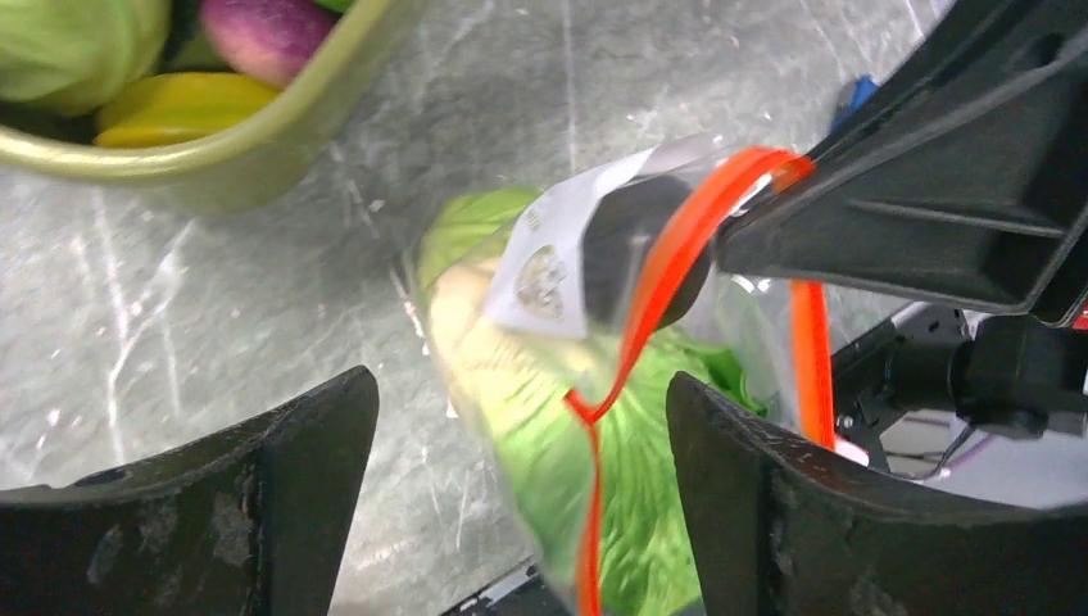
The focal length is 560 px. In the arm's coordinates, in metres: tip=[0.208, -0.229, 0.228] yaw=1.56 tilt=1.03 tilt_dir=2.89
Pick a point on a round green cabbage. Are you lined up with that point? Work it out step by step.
Round green cabbage: at (81, 45)
Spot straight below the gripper: (407, 369)
Offset right in the image ≈ -0.147 m
Offset up in the image ≈ 0.127 m
Image right, in the arm's axes = (cos(yaw), sin(yaw)) = (cos(1.56), sin(1.56)) = (0.011, 1.000)
Image up, in the arm's axes = (-sin(yaw), cos(yaw)) = (-1.000, 0.011)
Move = offset right * image right + offset up * image up = -0.147 * (0.011, 1.000) + 0.127 * (-1.000, 0.011) = (-0.129, -0.146) m
New position = tip + move = (0.208, -0.229) + (-0.129, -0.146) = (0.079, -0.375) m
Length of the move = sqrt((-0.129)^2 + (-0.146)^2) = 0.195 m
Lined up (within 0.02 m)? 0.195 >= 0.02, so no
